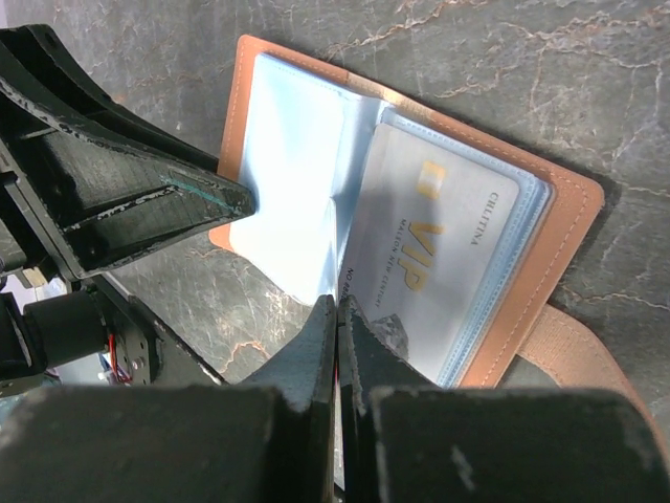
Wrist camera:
Does the point at (610,67) fall at a range of less than 52 mm from the camera? Return a boolean.
false
Does the point at (74,149) fall at a range of less than 300 mm from the camera? Return a boolean.
true
I need to know which of the point at (571,384) and the point at (348,277) is farther from the camera.
the point at (348,277)
From where this photo was taken, how far away is the point at (331,193)?
182 mm
Let me check the distance from the point at (348,277) to the point at (610,67).
113 mm
Guess how far the point at (385,66) is from the lens.
165 mm
Estimate the camera's range to the point at (358,184).
176 mm
